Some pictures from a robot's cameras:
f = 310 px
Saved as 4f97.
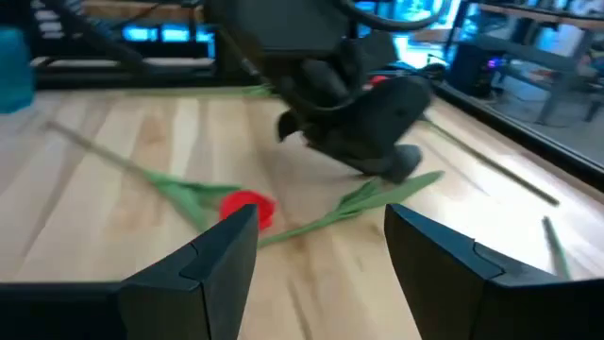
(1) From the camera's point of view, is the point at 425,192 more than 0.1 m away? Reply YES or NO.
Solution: YES.
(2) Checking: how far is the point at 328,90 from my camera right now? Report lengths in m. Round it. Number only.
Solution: 0.25
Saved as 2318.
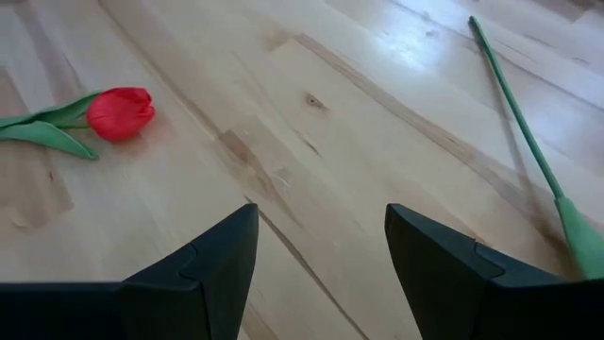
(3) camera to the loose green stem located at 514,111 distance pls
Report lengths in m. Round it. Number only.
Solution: 0.22
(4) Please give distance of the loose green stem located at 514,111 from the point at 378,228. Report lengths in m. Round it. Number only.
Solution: 0.13
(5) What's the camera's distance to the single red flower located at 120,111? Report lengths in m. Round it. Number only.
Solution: 0.21
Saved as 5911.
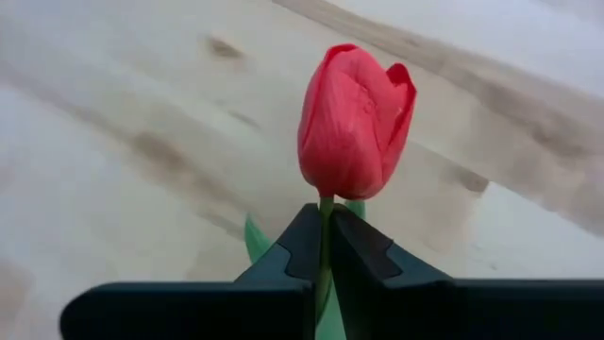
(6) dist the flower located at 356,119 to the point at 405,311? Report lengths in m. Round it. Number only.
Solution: 0.05
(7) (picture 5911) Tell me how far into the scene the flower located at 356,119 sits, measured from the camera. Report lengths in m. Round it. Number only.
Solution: 0.08
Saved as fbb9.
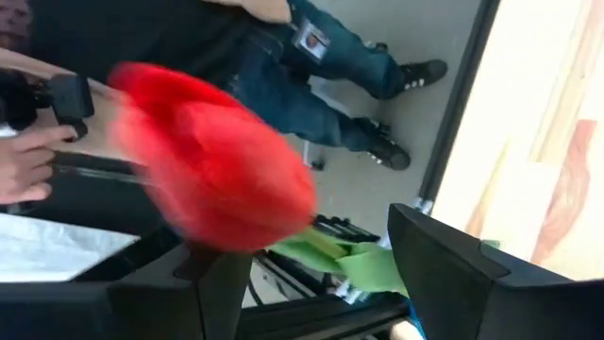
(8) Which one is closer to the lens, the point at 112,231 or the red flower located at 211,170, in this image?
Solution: red flower located at 211,170
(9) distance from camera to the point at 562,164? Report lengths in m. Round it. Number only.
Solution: 0.28
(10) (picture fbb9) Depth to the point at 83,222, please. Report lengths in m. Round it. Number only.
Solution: 1.71
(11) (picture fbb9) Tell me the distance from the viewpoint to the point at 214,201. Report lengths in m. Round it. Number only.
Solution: 0.08
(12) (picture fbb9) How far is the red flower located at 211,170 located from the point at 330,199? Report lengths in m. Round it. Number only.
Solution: 1.49
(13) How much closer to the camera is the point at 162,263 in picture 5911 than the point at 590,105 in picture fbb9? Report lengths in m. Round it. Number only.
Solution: 0.10
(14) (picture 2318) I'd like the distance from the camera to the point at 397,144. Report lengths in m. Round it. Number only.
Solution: 0.21
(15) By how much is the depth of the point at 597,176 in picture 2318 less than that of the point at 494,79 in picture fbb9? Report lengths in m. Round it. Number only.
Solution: 0.14
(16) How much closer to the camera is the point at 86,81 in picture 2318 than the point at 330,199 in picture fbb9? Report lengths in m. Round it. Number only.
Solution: 1.30
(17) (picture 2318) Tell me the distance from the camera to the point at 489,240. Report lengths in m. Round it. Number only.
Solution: 0.17
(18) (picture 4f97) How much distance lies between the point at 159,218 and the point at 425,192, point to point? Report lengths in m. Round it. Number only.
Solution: 0.26
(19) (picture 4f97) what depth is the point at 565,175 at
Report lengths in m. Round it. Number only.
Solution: 0.38
